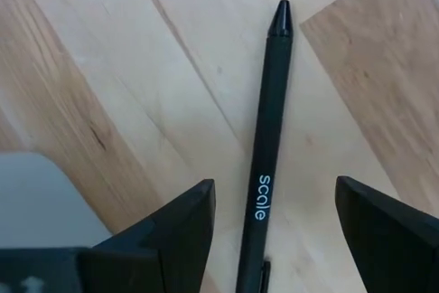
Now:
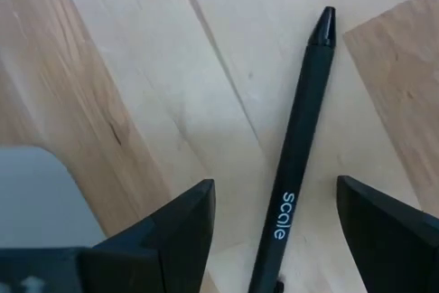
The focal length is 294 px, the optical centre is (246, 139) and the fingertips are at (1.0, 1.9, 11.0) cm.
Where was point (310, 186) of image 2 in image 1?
[283, 165]
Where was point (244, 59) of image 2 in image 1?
[211, 56]
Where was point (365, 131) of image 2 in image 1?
[328, 110]
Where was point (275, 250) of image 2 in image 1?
[257, 231]
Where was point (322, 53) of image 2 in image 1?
[281, 43]
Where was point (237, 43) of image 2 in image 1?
[203, 42]
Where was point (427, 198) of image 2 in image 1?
[392, 168]
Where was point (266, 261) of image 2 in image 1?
[251, 243]
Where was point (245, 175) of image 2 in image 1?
[223, 164]
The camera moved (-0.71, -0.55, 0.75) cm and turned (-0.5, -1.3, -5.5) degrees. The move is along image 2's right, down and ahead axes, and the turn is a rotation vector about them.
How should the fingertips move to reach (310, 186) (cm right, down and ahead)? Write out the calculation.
Same point in image 1: (283, 165)
Lens distortion: small
Corrected for the turn = (283, 165) rotated by (0.5, 1.3, 5.5) degrees = (287, 166)
Parallax in x = 287 - 310 = -23 px
Pixels from centre = 287 - 246 = 41 px
Depth = (focal length * move right - pixels from centre * move ahead) / parallax = (294 * (-0.71) - 41 * 0.75) / (-23) = (-208.74 - 30.75) / (-23) = -239.49 / (-23) = 10.4 cm
Right of the camera = (x - centre x) * depth / focal length = (310 - 246) * 10.4 / 294 = 2.3 cm
Down from the camera = (y - centre y) * depth / focal length = (186 - 139) * 10.4 / 294 = 1.7 cm
Offset = (right, down, depth) - fingertips = (2.3, 1.7, 10.4) - (1.0, 1.9, 11.0) = (1.3, -0.2, -0.6) cm
Between the fingers? yes
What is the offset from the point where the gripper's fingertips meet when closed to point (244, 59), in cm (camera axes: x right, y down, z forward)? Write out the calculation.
Same point in image 1: (211, 56)
Lens distortion: small
Corrected for the turn = (211, 56) rotated by (0.5, 1.3, 5.5) degrees = (226, 51)
Parallax in x = 226 - 244 = -18 px
Pixels from centre = 226 - 246 = -20 px
Depth = (focal length * move right - pixels from centre * move ahead) / parallax = (294 * (-0.71) - (-20) * 0.75) / (-18) = (-208.74 - (-15)) / (-18) = -193.74 / (-18) = 10.8 cm
Right of the camera = (x - centre x) * depth / focal length = (244 - 246) * 10.8 / 294 = -0.1 cm
Down from the camera = (y - centre y) * depth / focal length = (59 - 139) * 10.8 / 294 = -2.9 cm
Offset = (right, down, depth) - fingertips = (-0.1, -2.9, 10.8) - (1.0, 1.9, 11.0) = (-1.1, -4.8, -0.2) cm
Between the fingers? no
